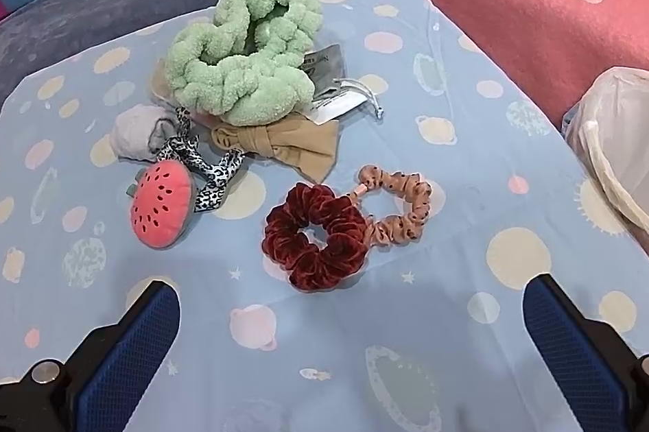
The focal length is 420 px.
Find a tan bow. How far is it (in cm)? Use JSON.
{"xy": [306, 146], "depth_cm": 36.0}
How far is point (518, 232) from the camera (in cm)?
31.5
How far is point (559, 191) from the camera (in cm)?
33.6
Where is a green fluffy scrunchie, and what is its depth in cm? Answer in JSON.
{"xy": [234, 68], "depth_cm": 32.2}
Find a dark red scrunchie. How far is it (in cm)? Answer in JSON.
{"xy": [313, 267], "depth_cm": 28.8}
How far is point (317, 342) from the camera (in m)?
0.270
